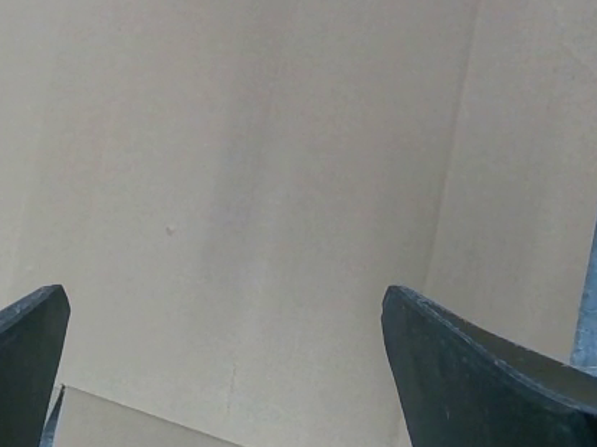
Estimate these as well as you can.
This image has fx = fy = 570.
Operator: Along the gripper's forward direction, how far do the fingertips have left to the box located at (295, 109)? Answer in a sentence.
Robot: In the gripper's forward direction, the gap from the tips to the box located at (295, 109) measures 14.6 centimetres.
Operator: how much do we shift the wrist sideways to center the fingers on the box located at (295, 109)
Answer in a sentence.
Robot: Compared with the fingertips, the box located at (295, 109) sits off to the side by 3.6 centimetres right.
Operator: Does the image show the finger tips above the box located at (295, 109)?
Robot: No.
